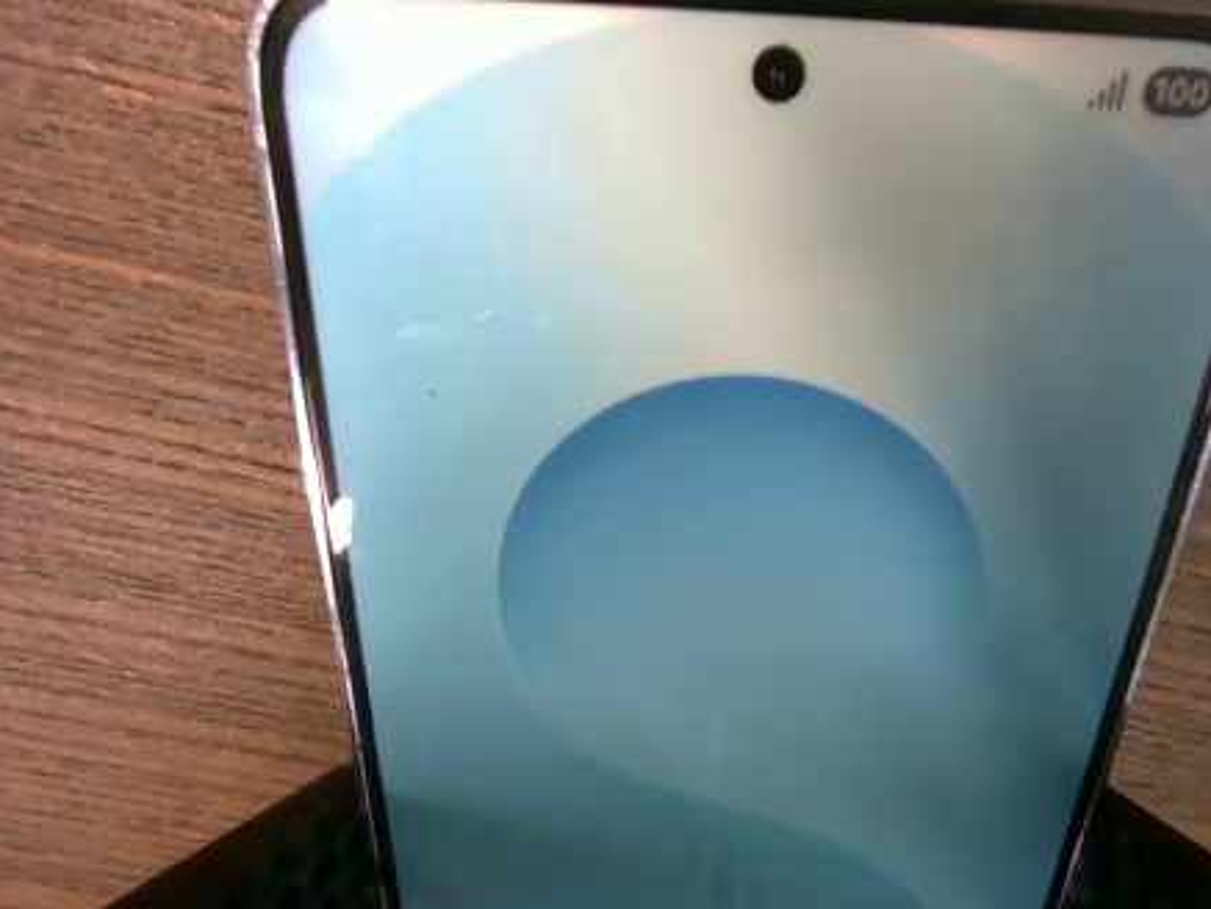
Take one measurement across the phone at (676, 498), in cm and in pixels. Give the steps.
Actual span ≈ 7.4 cm
Endpoints: (311, 498), (1190, 498)
Span in pixels = 1190 − 311 = 879 px
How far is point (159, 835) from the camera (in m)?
0.101
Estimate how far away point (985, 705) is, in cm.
8.3
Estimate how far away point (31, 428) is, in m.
0.080
